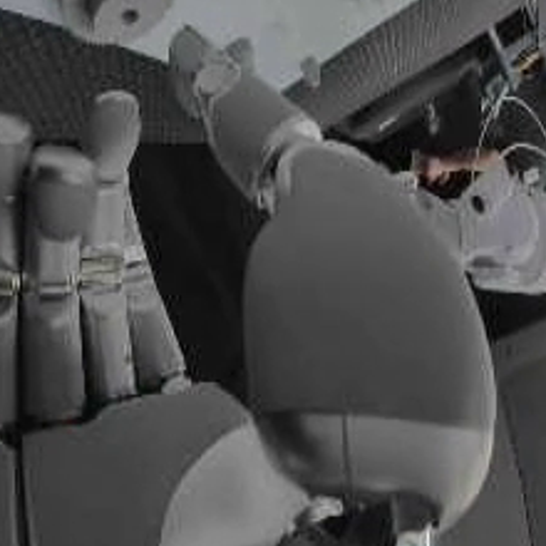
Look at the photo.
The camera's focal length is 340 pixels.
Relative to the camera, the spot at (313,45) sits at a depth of 0.311 meters.
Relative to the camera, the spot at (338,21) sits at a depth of 0.281 meters.
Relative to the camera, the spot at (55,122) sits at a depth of 0.204 meters.
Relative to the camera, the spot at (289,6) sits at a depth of 0.218 meters.
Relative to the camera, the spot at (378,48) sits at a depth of 0.416 meters.
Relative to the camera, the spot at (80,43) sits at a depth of 0.147 meters.
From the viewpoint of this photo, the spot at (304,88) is 0.431 meters away.
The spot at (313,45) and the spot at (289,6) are 0.100 meters apart.
